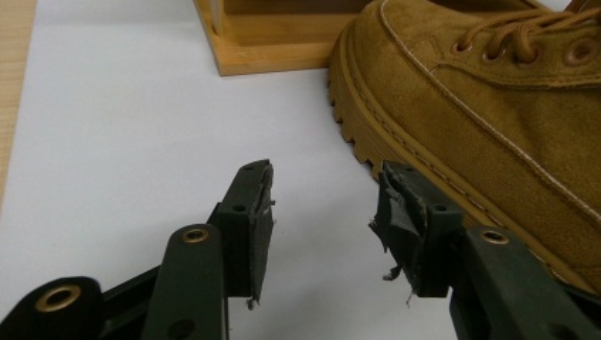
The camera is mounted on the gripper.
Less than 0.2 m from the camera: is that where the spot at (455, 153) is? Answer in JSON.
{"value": true}

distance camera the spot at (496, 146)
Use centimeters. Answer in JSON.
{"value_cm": 13.0}

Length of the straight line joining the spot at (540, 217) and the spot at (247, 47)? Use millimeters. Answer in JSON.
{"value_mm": 214}

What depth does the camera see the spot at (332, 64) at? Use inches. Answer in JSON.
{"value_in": 9.0}

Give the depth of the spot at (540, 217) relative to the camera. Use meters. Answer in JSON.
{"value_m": 0.120}

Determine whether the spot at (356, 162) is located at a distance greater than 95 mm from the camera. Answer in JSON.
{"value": true}

